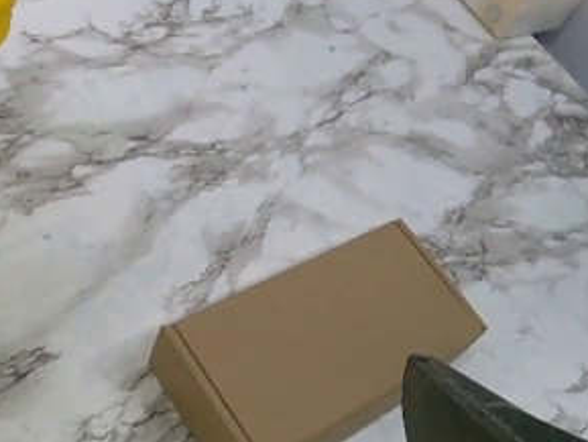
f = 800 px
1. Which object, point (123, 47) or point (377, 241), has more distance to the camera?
point (123, 47)
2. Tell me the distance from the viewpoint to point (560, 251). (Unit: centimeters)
63.7 centimeters
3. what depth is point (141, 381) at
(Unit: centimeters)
45.4 centimeters
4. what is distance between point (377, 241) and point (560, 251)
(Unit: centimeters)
20.0 centimeters
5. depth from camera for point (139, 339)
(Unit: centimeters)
47.0 centimeters
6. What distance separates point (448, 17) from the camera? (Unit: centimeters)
77.1 centimeters
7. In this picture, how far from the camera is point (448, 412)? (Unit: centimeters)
12.5 centimeters
